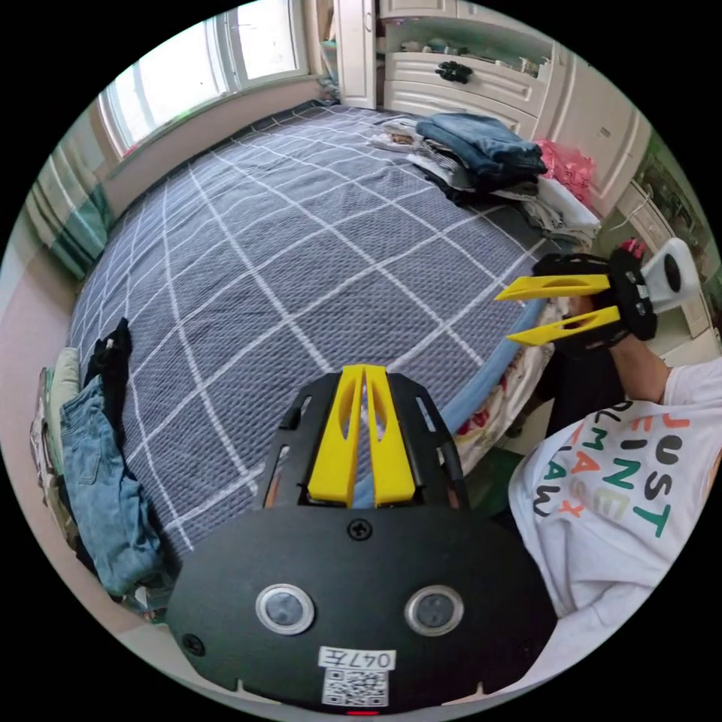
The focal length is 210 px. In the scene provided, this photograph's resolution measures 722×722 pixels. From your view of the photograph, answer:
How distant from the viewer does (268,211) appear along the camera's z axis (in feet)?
1.412

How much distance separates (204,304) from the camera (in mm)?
336

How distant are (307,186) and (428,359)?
602mm

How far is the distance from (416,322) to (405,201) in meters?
0.368

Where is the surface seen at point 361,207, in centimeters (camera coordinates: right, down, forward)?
(-0.9, -37.9, 42.5)

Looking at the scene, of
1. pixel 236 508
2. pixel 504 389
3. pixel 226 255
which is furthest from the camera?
pixel 226 255

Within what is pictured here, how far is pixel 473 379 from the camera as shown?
0.942 ft

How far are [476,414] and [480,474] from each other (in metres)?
0.371

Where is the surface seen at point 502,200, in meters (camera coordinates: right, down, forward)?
(0.418, -0.507, 0.444)

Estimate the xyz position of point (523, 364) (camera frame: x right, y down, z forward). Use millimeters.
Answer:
(277, -4, 312)

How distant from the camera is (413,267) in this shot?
1.184 feet

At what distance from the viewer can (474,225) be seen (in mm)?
414

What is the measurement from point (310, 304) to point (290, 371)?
116mm

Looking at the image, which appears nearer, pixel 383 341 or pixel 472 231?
pixel 383 341

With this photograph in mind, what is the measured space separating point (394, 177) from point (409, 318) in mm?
511

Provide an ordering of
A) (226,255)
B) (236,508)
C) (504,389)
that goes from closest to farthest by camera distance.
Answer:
(236,508)
(504,389)
(226,255)

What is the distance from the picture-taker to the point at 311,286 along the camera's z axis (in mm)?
345

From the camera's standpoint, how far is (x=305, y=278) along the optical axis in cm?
35.1

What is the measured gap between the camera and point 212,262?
372 mm

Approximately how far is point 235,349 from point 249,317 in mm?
60

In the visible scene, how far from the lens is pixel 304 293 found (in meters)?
0.340

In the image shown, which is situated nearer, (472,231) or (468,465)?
(468,465)

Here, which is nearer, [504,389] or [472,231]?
[504,389]
